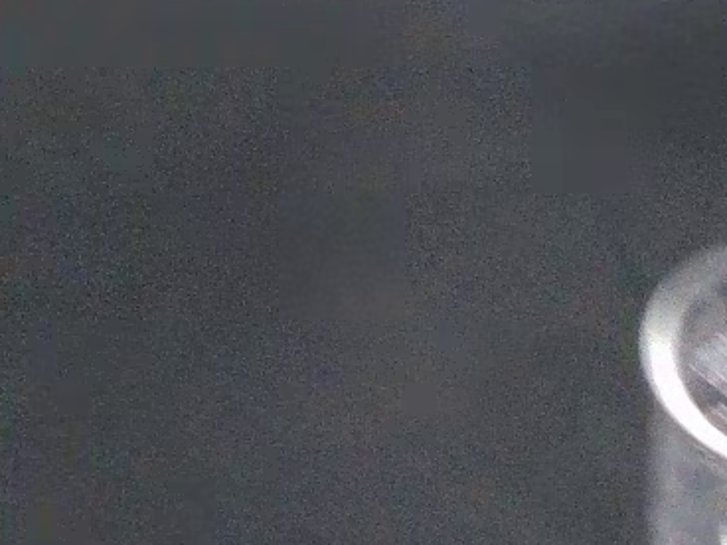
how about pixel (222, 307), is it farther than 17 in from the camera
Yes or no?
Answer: no
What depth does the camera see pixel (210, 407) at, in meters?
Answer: Maybe 0.311 m.
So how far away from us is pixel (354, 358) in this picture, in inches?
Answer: I'd estimate 12.4 in.
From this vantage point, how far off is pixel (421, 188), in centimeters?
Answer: I'd estimate 35.6 cm.
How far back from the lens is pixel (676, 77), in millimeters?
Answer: Approximately 373 mm.
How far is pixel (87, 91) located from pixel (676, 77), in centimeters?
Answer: I get 19.9 cm.
